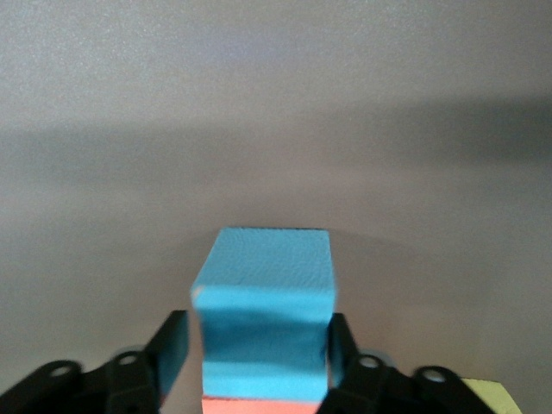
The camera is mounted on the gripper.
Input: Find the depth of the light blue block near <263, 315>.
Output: 13.7 centimetres
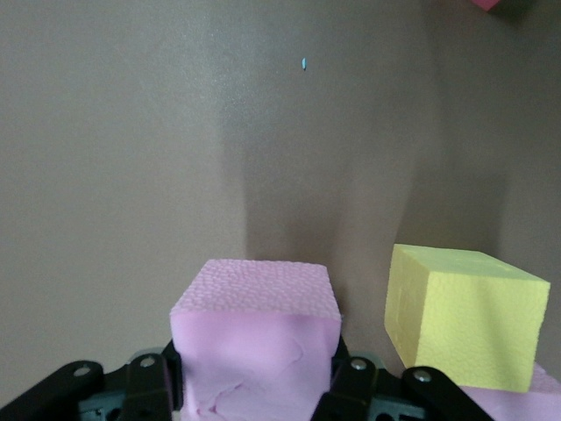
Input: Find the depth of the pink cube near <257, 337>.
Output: 11.5 centimetres
